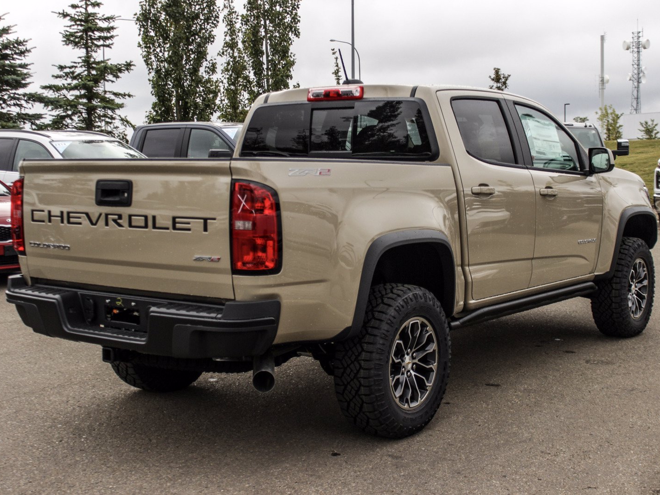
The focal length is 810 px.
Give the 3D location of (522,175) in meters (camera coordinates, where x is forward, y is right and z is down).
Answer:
(5.36, 1.28, -0.48)

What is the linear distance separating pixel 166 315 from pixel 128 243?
1.62ft

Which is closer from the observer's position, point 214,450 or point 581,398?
point 214,450

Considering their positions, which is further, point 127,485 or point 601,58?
point 601,58

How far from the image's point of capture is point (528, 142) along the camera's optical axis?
18.6ft

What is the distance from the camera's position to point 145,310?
3912 mm

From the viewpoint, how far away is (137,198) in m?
3.91

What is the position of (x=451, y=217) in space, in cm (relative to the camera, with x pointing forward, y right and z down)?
(469, 71, -17)

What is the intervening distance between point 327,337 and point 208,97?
90.7ft

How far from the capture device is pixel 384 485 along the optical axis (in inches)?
146

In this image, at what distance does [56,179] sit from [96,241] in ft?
1.38

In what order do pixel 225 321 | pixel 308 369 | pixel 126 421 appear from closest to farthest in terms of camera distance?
1. pixel 225 321
2. pixel 126 421
3. pixel 308 369

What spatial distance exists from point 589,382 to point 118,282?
10.4 feet

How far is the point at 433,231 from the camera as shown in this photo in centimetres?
449

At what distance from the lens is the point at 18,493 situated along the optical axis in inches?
144

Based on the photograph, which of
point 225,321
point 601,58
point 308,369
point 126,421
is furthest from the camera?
point 601,58

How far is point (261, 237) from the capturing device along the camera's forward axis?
3651mm

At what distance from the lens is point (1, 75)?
3374cm

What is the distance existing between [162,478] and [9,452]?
923 mm

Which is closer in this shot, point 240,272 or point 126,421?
point 240,272

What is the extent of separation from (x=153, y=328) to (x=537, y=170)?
3049mm

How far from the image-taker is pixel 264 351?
148 inches

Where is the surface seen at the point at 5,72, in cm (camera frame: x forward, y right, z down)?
(3374, -1354, -731)
